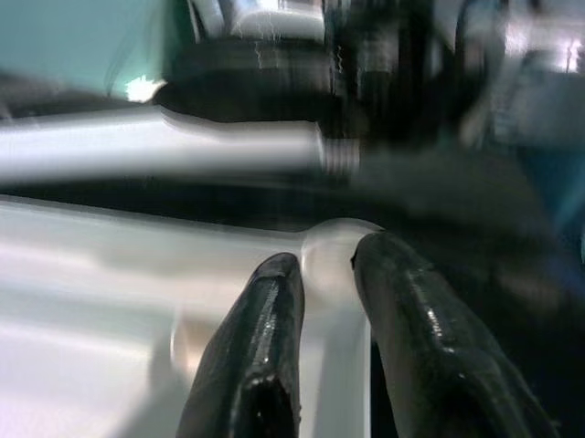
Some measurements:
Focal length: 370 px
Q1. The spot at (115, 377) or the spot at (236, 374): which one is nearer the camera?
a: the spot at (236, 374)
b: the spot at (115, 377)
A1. a: the spot at (236, 374)

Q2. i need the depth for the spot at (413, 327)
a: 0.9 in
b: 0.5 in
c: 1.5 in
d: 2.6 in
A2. d: 2.6 in

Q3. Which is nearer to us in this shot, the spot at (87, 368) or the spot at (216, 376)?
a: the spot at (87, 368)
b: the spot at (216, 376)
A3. b: the spot at (216, 376)

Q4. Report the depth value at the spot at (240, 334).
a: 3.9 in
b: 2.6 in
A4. b: 2.6 in

